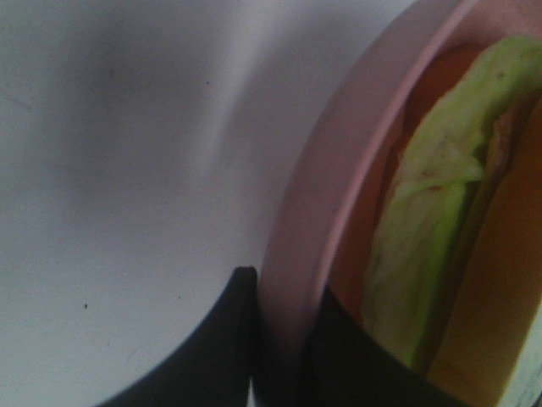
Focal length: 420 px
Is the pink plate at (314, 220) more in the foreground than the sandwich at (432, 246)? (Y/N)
Y

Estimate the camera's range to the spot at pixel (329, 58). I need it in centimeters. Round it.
Roughly 22 cm from the viewpoint.

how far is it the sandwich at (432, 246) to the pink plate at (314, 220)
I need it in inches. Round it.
The distance is about 2 in.

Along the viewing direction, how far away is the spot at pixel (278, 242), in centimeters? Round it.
I'd say 9 cm.

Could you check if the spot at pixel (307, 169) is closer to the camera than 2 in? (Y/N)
N

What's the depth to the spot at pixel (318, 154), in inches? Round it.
I'd say 3 in.

